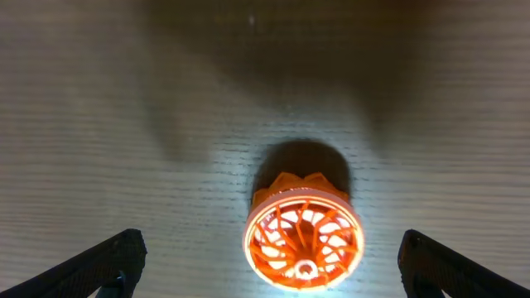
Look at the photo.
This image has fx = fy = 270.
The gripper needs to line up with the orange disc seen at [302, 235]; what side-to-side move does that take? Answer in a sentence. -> The lateral move that lines the hand up with the orange disc seen at [302, 235] is 1.6 centimetres right.
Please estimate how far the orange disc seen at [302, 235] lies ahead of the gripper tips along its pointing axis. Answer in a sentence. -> Measured along the approach axis, the fingertips are short of the orange disc seen at [302, 235] by 1.3 centimetres.
